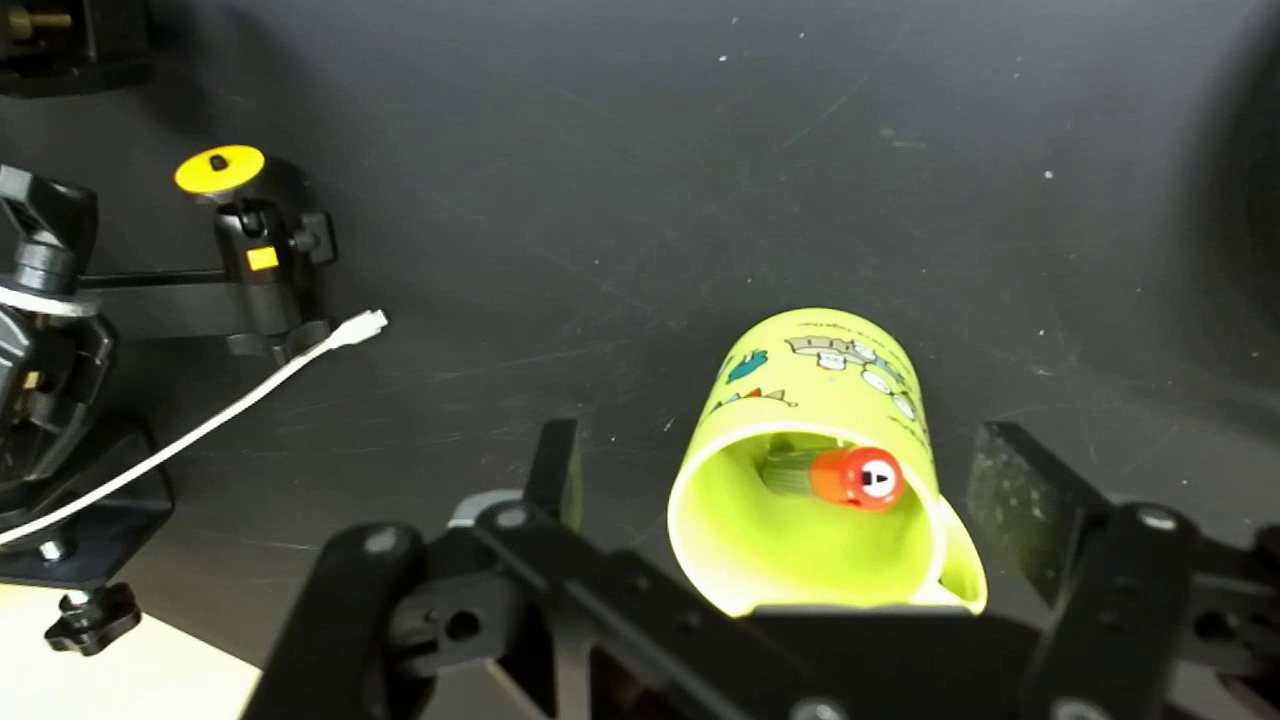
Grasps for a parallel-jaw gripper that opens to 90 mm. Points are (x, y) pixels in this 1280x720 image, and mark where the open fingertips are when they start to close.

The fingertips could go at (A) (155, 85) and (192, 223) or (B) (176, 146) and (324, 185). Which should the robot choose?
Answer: B

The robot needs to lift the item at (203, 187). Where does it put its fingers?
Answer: [[240, 118], [256, 212]]

